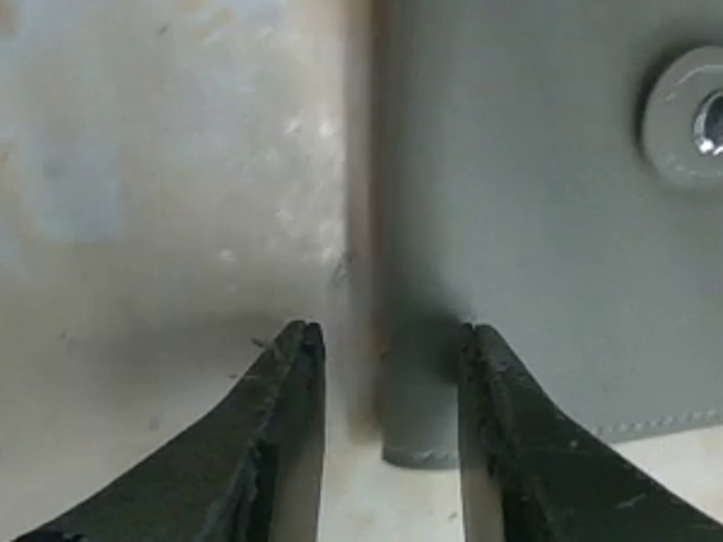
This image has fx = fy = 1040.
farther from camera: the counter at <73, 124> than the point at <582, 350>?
Nope
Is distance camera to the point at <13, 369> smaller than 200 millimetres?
Yep
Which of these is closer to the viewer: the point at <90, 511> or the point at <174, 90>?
The point at <90, 511>
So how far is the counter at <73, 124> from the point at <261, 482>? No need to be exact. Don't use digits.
Sixty-four millimetres
